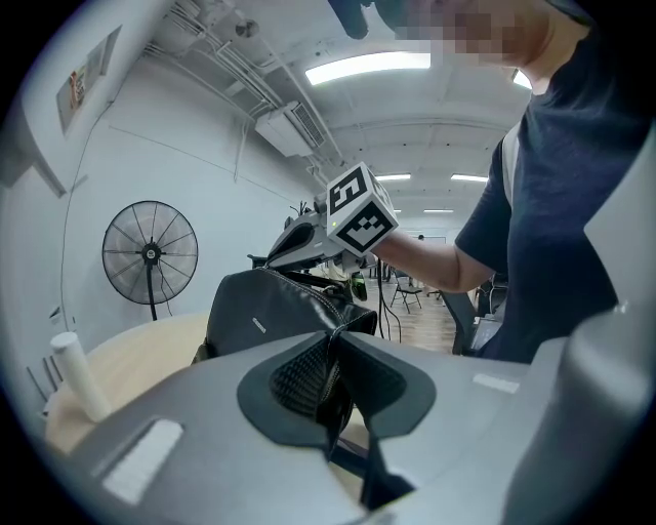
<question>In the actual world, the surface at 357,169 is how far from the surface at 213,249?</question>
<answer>about 1.96 meters</answer>
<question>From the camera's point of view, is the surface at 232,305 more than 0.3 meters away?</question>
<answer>no</answer>
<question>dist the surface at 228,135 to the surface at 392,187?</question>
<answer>about 4.98 meters</answer>
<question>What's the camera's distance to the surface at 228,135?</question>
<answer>about 1.47 meters</answer>
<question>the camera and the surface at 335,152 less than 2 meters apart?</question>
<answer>no</answer>
